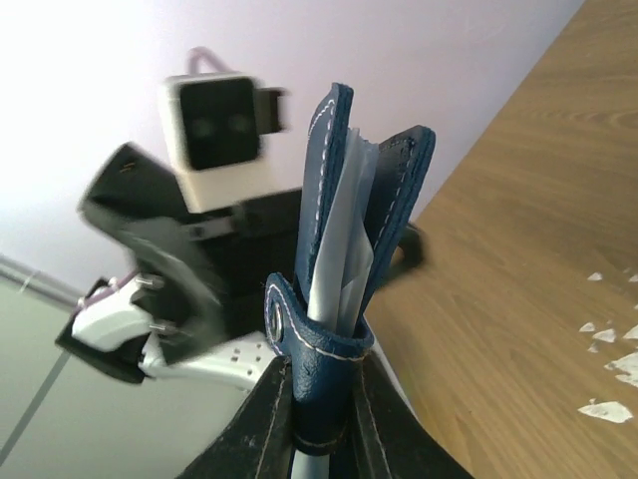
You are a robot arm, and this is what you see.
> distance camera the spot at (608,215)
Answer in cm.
Looks like 39.1 cm.
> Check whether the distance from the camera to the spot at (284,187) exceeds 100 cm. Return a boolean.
False
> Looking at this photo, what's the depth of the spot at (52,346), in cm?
About 72.2 cm.
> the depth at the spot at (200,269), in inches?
Roughly 5.6 in.
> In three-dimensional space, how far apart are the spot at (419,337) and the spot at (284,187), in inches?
Estimated: 13.5 in.
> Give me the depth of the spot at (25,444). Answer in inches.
The camera is 31.2 in from the spot at (25,444).
